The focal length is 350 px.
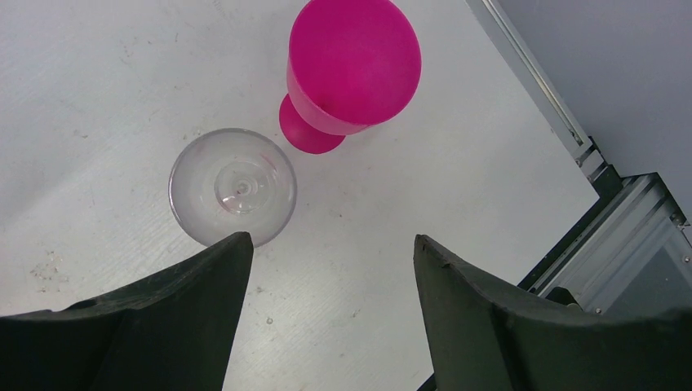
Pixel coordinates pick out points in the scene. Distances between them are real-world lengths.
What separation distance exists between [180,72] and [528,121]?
1.296 feet

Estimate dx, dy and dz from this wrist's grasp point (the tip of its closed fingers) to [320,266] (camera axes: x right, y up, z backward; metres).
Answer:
(-0.020, -0.053, -0.223)

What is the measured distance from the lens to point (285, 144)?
36.3cm

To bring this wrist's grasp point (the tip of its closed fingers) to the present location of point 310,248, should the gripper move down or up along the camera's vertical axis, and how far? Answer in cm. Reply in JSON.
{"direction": "down", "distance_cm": 3.3}

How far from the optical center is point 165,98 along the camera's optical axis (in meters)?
0.336

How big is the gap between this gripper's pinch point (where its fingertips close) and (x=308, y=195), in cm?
22.3

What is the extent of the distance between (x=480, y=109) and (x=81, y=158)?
41.8 cm

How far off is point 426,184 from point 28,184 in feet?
1.260

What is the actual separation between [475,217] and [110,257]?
15.09 inches

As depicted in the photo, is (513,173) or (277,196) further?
(513,173)

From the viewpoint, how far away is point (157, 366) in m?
0.076

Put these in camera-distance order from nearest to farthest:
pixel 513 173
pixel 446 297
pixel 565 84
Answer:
1. pixel 446 297
2. pixel 513 173
3. pixel 565 84

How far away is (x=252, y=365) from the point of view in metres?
0.356

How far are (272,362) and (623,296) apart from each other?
0.460 m

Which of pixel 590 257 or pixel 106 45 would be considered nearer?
pixel 106 45

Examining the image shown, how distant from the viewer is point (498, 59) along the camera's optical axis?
1.374 ft

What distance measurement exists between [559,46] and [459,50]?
141 mm

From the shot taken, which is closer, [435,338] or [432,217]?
[435,338]

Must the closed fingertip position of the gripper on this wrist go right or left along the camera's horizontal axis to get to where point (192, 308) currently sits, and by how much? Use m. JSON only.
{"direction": "left", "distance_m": 0.035}

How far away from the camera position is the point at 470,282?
90mm

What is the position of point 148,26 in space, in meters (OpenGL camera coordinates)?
(-0.186, 0.165, -0.332)

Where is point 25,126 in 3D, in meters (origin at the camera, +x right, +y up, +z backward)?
(-0.283, 0.065, -0.310)

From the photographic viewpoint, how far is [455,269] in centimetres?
10.0

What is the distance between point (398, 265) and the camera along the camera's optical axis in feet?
1.286

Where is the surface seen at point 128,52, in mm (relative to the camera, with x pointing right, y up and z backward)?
(-203, 139, -328)

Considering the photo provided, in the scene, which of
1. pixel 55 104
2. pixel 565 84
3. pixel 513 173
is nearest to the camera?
pixel 55 104

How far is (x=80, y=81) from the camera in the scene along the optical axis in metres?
0.319
